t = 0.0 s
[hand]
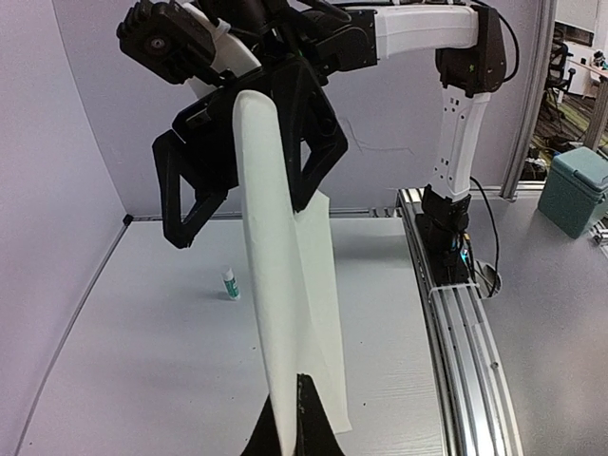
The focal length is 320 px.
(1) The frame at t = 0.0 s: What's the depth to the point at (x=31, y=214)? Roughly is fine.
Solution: ~494 mm
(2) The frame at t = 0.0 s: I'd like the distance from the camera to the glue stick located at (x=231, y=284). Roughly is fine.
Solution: ~564 mm
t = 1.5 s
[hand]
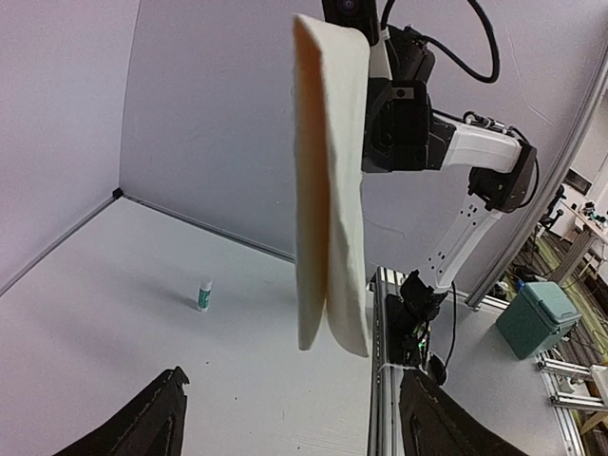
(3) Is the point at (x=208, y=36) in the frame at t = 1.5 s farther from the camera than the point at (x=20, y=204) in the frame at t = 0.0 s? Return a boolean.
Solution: true
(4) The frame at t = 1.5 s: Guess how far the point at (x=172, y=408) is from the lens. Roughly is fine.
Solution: ~81 mm
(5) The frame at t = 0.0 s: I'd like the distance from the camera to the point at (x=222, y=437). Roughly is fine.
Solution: ~395 mm
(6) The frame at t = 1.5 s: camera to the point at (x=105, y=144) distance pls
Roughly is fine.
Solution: ~688 mm
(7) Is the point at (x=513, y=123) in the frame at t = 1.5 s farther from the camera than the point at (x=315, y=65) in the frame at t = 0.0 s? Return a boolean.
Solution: true
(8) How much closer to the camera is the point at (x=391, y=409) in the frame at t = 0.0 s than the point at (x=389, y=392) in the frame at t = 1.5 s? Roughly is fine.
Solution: 113 mm
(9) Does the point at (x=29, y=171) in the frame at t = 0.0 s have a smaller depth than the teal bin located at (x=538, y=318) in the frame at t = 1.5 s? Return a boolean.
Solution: true
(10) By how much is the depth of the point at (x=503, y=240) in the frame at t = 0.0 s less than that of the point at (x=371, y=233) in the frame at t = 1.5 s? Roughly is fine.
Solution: 152 mm
